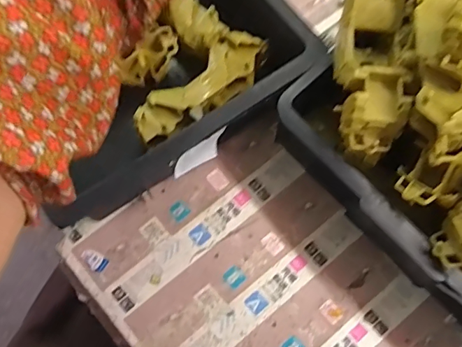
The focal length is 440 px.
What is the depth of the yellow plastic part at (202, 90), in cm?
47.1
